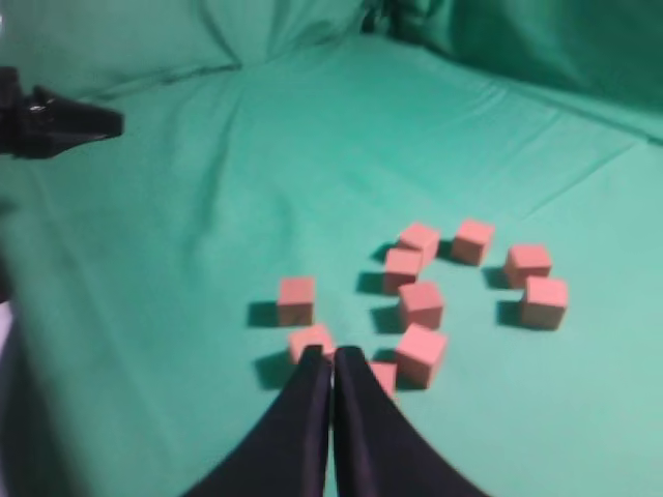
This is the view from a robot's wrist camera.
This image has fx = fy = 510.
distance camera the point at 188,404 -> 38.6 centimeters
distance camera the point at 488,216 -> 56.5 centimeters
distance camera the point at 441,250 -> 52.2 centimeters
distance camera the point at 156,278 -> 50.5 centimeters
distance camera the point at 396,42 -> 107.2 centimeters
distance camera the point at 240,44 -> 97.3 centimeters
